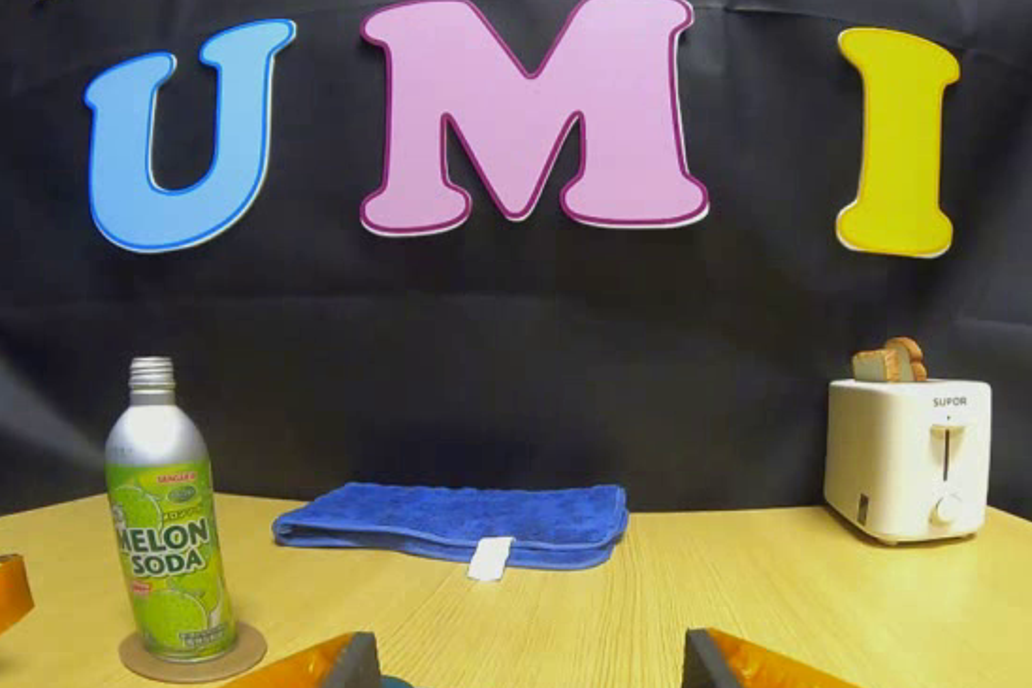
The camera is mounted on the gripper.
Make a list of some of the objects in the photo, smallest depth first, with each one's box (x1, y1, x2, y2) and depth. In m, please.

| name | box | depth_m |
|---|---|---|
| green melon soda bottle | [104, 356, 237, 662] | 0.280 |
| round brown coaster | [119, 622, 267, 682] | 0.325 |
| white toaster | [825, 379, 991, 543] | 0.476 |
| yellow letter I | [836, 28, 960, 258] | 0.580 |
| blue towel | [273, 483, 627, 569] | 0.584 |
| blue letter U | [85, 19, 296, 253] | 0.635 |

